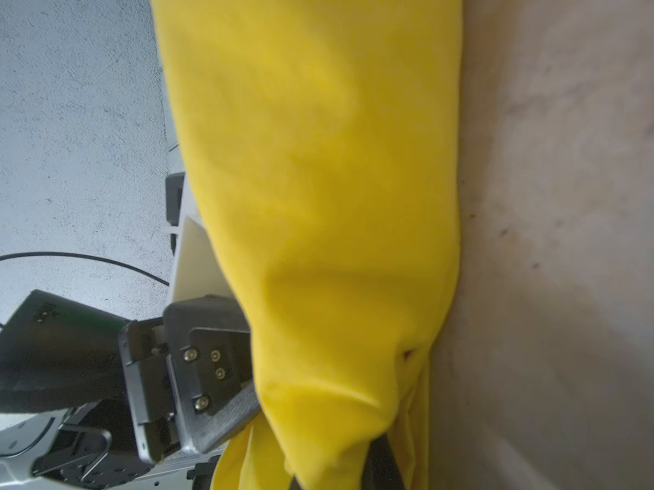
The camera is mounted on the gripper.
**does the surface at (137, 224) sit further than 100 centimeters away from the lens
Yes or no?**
no

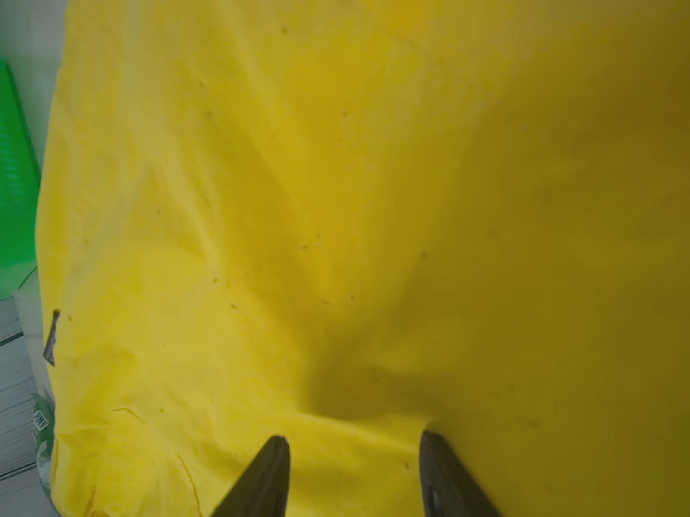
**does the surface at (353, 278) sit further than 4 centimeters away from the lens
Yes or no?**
yes

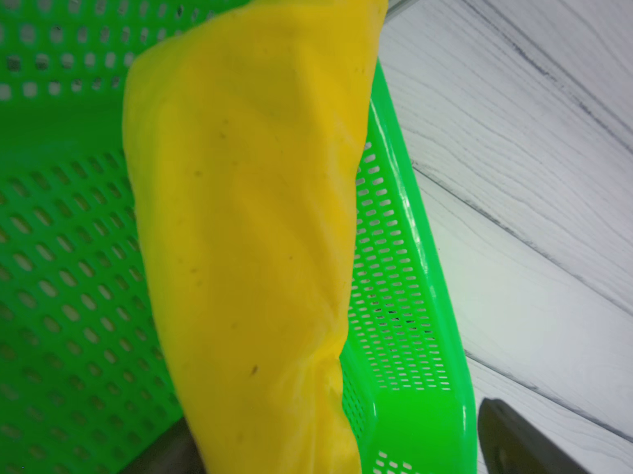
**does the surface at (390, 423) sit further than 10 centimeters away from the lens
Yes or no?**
yes

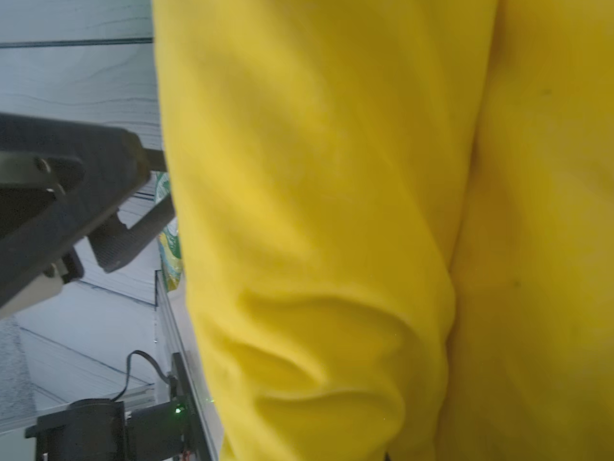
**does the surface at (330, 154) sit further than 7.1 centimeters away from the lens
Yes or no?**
no

